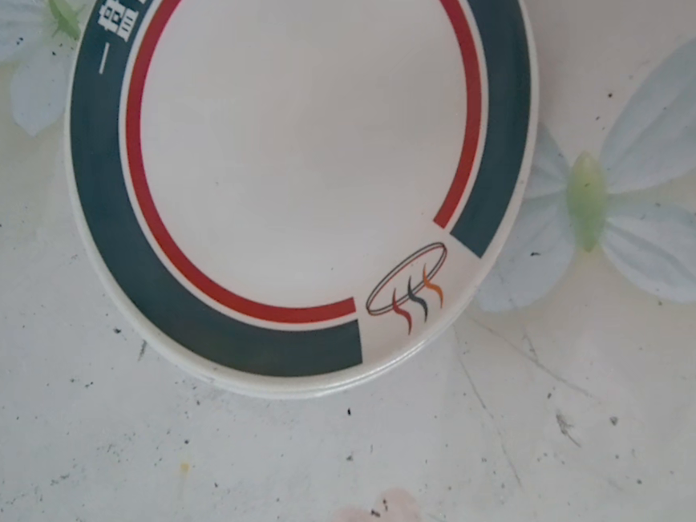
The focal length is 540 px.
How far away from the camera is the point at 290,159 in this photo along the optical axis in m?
0.218

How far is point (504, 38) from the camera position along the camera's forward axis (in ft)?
0.572

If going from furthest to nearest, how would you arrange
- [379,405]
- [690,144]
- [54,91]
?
[54,91] → [379,405] → [690,144]

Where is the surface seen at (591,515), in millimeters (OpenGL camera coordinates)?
(86, -83, -175)

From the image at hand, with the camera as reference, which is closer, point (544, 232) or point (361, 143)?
point (544, 232)

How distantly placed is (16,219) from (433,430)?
20.9 centimetres

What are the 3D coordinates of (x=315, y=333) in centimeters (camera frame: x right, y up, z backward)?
(-1.0, -2.5, -19.7)

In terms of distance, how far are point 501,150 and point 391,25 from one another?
0.212 ft

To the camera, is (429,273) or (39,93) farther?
(39,93)

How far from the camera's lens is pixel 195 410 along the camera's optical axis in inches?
9.18

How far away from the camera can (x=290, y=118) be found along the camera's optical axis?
0.218m

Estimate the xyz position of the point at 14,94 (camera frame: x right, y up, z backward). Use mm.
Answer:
(-149, 71, -275)

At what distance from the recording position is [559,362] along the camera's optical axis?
0.182 meters

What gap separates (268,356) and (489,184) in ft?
0.316

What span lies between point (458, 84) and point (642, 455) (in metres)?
0.137

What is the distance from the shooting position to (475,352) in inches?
7.60

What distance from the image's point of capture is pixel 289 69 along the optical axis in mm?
217

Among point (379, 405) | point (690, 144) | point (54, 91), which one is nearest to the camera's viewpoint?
point (690, 144)

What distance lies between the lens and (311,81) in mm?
214

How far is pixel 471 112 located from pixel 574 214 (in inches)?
1.96

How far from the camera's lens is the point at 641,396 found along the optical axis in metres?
0.171

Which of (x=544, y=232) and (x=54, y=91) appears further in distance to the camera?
(x=54, y=91)

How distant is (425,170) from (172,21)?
116 millimetres
